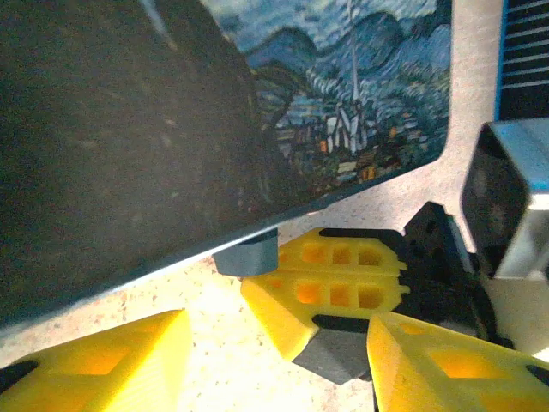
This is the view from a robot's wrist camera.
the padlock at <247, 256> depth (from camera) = 5 inches.
